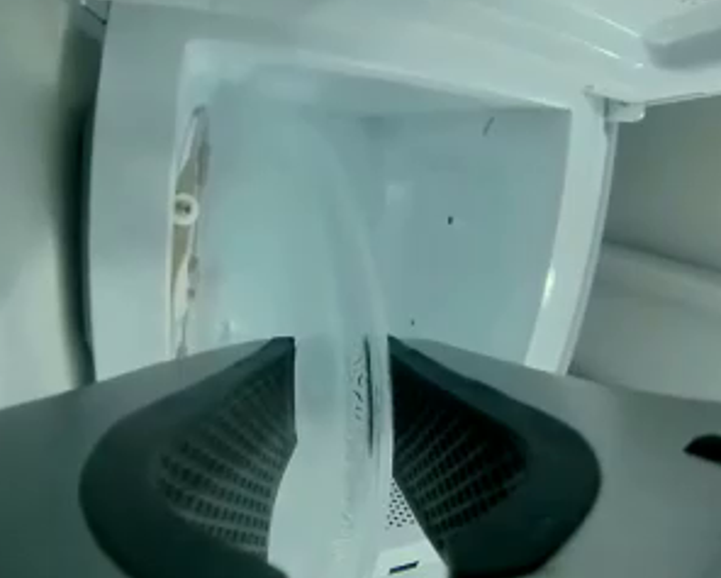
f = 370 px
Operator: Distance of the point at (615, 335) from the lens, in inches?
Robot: 12.2 inches
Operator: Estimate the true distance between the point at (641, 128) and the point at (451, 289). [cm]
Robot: 22.0 centimetres
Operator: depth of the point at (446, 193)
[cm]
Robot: 22.8 centimetres
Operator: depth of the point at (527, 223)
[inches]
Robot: 7.0 inches
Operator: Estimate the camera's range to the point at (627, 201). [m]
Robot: 0.280 metres
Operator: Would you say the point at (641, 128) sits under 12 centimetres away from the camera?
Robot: No
